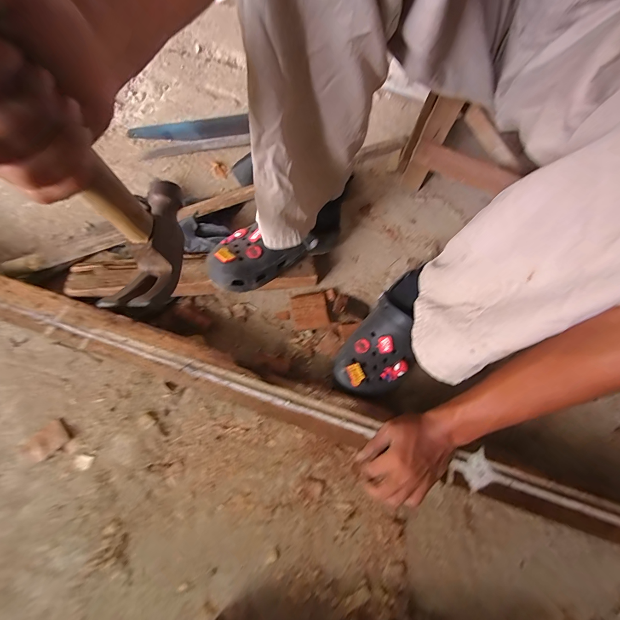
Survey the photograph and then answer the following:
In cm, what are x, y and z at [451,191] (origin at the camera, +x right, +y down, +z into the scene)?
(30.1, -25.2, 66.9)

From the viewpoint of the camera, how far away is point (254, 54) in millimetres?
225

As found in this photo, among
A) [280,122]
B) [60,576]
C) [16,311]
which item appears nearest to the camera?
[280,122]

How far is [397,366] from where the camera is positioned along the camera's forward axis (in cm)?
48.5

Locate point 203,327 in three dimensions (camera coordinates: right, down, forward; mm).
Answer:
(-182, 30, 534)

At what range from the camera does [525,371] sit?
1.027 feet

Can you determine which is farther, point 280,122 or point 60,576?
point 60,576

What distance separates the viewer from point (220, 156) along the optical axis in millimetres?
662

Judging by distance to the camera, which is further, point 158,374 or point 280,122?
point 158,374

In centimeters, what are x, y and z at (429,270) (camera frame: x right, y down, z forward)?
(15.6, -5.2, 41.1)

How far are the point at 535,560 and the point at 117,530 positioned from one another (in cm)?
59.1

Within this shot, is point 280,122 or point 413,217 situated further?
point 413,217

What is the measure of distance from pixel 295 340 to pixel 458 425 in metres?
0.271

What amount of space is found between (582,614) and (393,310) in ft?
1.617

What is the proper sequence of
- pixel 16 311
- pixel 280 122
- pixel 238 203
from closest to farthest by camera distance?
pixel 280 122 → pixel 16 311 → pixel 238 203

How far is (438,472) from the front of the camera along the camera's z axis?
1.351 ft

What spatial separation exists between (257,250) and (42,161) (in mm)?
315

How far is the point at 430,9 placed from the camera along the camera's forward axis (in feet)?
0.765

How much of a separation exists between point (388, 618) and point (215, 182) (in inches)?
30.11

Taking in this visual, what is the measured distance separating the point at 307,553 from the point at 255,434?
17.3 centimetres

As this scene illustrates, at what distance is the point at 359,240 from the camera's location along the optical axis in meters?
0.615

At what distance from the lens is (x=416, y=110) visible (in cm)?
72.2

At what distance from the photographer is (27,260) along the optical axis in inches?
20.80
